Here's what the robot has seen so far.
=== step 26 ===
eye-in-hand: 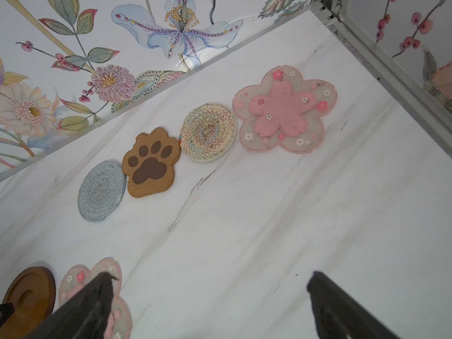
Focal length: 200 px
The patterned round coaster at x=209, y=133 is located 267 millimetres from the end effector's fingertips.
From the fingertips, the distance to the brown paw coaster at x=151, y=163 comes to 288 millimetres.
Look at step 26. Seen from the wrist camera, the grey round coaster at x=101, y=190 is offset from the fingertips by 197 millimetres left.
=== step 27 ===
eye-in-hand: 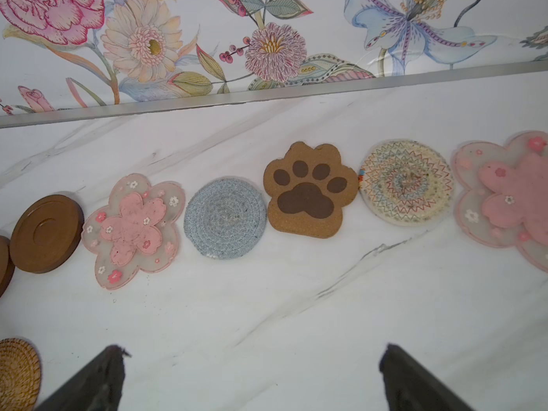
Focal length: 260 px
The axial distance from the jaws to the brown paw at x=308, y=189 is 243 millimetres.
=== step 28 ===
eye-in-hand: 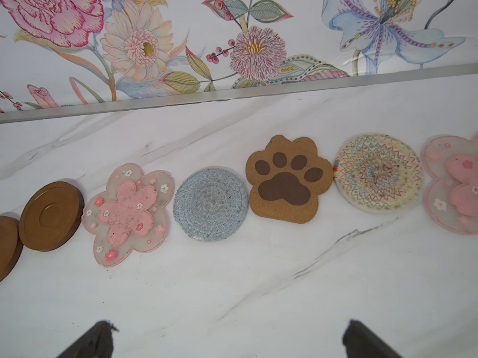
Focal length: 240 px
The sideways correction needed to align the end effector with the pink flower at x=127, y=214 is 146 millimetres left.
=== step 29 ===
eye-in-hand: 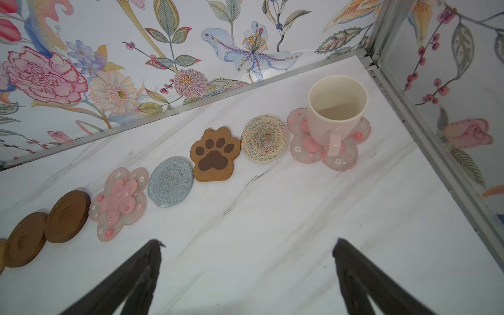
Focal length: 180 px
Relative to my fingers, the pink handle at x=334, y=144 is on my right.
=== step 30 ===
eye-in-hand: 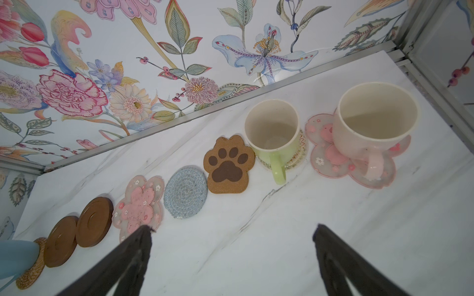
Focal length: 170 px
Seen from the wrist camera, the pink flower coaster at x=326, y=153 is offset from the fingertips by 176 millimetres right.
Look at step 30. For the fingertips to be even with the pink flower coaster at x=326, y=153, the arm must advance 194 millimetres.
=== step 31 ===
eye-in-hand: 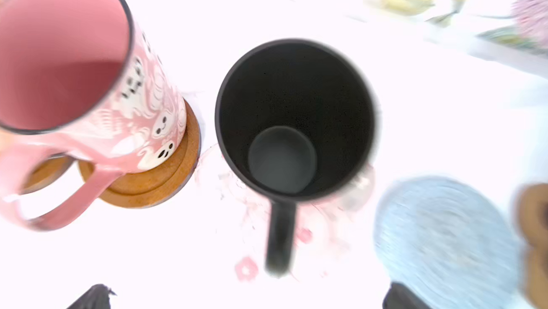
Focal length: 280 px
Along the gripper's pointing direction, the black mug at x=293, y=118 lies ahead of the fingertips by 161 millimetres.
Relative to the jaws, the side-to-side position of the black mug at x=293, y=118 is 44 millimetres right.
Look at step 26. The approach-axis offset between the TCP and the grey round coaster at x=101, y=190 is 261 millimetres.
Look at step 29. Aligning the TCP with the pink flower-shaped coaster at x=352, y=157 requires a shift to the right.
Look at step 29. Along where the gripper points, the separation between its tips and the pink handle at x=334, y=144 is 159 millimetres.
